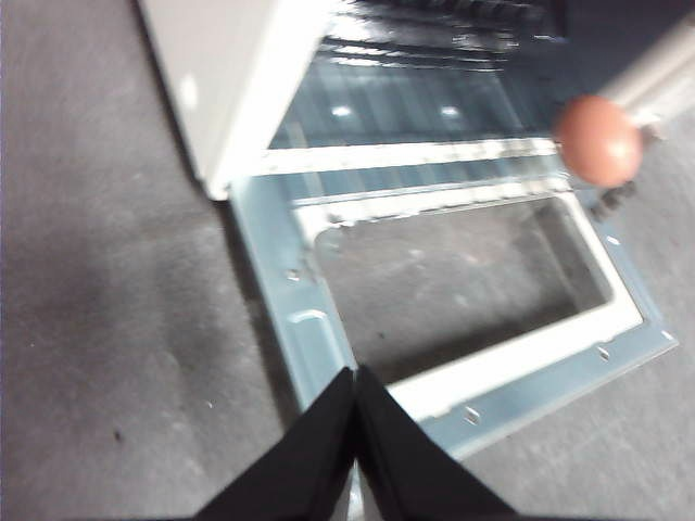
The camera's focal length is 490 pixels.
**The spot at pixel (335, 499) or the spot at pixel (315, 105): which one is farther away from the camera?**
spot at pixel (315, 105)

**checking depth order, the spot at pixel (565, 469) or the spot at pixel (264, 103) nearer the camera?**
spot at pixel (264, 103)

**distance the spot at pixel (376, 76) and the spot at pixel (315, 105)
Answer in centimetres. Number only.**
6.6

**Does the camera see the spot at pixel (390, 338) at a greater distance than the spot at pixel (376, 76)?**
No.

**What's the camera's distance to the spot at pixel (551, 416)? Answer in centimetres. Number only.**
33.5

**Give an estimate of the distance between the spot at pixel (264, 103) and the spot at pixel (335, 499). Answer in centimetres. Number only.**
16.1

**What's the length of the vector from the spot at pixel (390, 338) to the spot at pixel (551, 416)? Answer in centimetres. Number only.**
12.9

